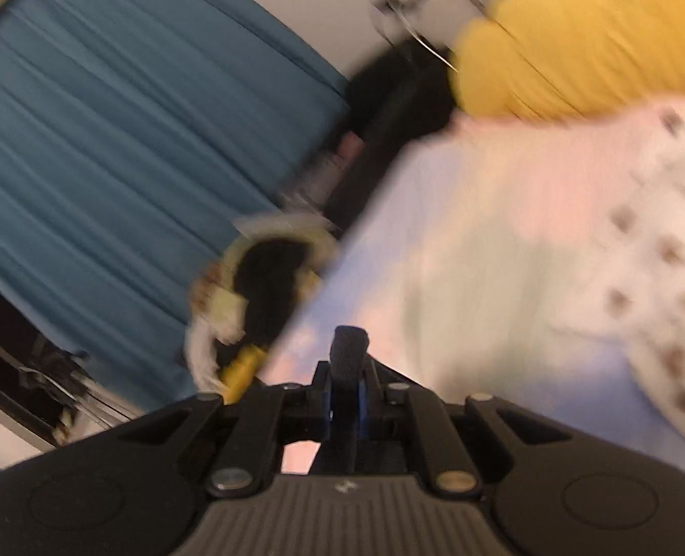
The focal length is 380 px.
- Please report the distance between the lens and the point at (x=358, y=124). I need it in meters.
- The point at (x=358, y=124) appears at a camera distance of 1.67 m.
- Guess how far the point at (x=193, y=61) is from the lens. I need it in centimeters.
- Along the camera's viewing axis, the point at (x=193, y=61) is 140 cm out.
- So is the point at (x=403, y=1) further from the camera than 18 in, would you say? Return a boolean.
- True
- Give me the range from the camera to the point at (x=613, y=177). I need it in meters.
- The point at (x=613, y=177) lies at roughly 0.32 m from the camera.
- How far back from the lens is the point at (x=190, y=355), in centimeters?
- The distance between the lens and the point at (x=190, y=355) is 130 cm.
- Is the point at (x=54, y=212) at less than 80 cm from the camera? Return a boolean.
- False
